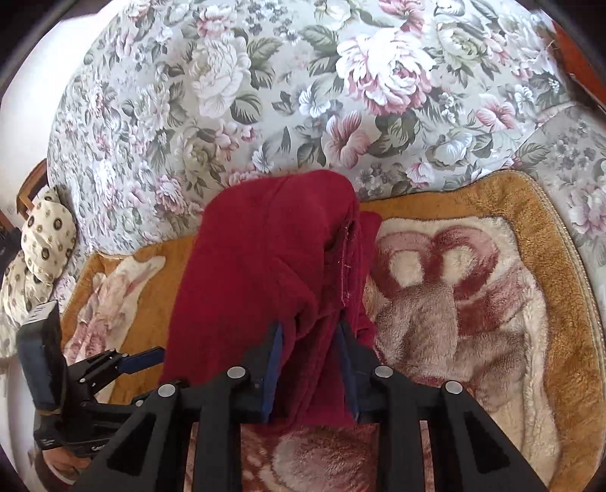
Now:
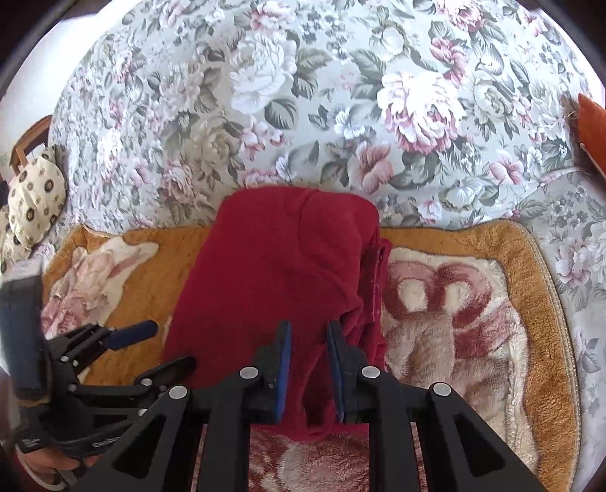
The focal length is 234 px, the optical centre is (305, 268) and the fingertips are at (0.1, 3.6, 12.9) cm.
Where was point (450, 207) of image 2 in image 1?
[442, 165]
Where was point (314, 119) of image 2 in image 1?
[278, 106]
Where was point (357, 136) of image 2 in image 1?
[324, 112]
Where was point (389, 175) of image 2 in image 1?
[366, 144]
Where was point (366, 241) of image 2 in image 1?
[337, 219]
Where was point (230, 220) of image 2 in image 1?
[212, 224]
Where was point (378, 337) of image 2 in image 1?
[357, 321]
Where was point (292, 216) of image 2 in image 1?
[263, 208]
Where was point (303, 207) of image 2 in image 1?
[275, 196]
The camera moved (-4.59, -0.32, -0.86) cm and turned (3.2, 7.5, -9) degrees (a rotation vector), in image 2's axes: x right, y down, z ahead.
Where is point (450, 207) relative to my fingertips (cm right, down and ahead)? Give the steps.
Same point in image 1: (442, 165)
Lens distortion: large, but it has little effect on this depth
With the camera's turn undone = (442, 165) rotated by (-3.2, -7.5, 9) degrees = (413, 205)
Shift in x = 413 − 450 = -37 px
Pixels from centre = 413 − 305 = 108 px
Depth = (focal length × move right − pixels from centre × move ahead) / shift = (234 × (-4.59) − 108 × (-0.86)) / (-37) = (-1074.06 − (-92.88)) / (-37) = -981.18 / (-37) = 26.5 cm
Right of the camera ≈ 19.8 cm
Down from the camera ≈ -8.3 cm
Offset = (right, down, depth) − fingertips = (19.8, -8.3, 26.5) − (0.1, 3.6, 12.9) = (19.7, -11.9, 13.6) cm
Between the fingers? no
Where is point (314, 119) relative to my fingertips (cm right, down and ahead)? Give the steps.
Same point in image 1: (278, 106)
Lens distortion: large, but it has little effect on this depth
With the camera's turn undone = (278, 106) rotated by (-3.2, -7.5, 9) degrees = (272, 118)
Shift in x = 272 − 314 = -42 px
Pixels from centre = 272 − 305 = -33 px
Depth = (focal length × move right − pixels from centre × move ahead) / shift = (234 × (-4.59) − (-33) × (-0.86)) / (-42) = (-1074.06 − 28.38) / (-42) = -1102.44 / (-42) = 26.2 cm
Right of the camera ≈ 1.2 cm
Down from the camera ≈ -19.6 cm
Offset = (right, down, depth) − fingertips = (1.2, -19.6, 26.2) − (0.1, 3.6, 12.9) = (1.1, -23.2, 13.3) cm
Between the fingers? no
